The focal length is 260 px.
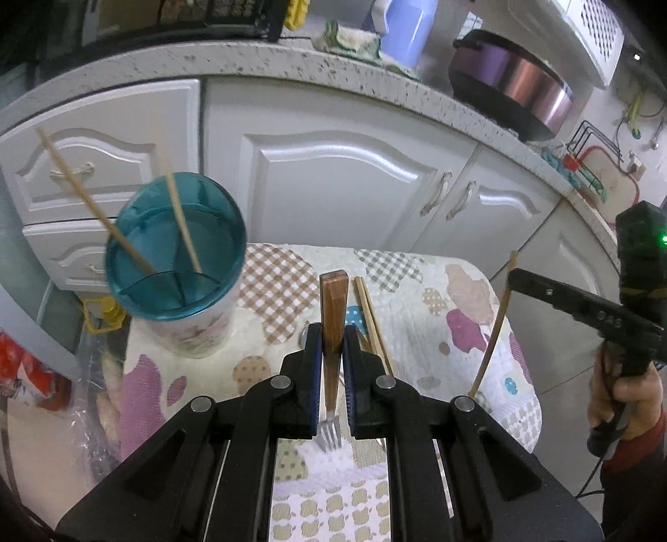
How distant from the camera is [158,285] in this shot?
0.175 m

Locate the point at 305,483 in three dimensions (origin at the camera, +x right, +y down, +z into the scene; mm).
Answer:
(-24, 201, 183)

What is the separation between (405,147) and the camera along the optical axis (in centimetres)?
35.9

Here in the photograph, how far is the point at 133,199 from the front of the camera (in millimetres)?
164

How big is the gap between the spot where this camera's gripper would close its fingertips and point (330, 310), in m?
0.035

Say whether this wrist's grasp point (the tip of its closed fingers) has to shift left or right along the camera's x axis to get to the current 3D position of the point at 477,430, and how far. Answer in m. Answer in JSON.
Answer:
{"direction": "right", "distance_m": 0.042}

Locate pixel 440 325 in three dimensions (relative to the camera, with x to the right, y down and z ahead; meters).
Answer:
(0.162, 0.078, 0.350)

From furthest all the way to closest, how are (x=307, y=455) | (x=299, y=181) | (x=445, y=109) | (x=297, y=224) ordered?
(x=297, y=224), (x=299, y=181), (x=445, y=109), (x=307, y=455)

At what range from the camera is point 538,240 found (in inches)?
23.94

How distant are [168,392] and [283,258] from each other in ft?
0.738

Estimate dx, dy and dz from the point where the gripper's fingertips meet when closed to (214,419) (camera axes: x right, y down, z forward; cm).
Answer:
(-3.4, 0.9, -6.8)

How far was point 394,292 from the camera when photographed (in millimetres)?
365

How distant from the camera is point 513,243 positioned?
641 mm

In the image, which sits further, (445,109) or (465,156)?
(465,156)

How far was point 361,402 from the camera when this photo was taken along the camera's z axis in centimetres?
7.3

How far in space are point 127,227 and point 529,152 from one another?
629 mm

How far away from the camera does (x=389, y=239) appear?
1.759 ft

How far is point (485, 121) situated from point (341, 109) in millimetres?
236

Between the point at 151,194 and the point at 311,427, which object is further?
the point at 151,194

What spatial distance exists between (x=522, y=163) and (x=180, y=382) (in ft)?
2.146

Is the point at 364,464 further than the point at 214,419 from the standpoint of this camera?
Yes

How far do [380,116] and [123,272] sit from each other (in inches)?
14.01

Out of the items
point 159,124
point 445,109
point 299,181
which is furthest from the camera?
point 299,181

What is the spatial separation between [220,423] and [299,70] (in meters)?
0.322

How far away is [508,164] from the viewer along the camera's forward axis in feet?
1.300

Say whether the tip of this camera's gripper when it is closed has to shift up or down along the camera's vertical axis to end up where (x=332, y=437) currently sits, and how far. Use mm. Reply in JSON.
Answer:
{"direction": "down", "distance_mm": 131}

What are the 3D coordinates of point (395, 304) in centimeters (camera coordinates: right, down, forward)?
(9.2, 4.5, 35.3)
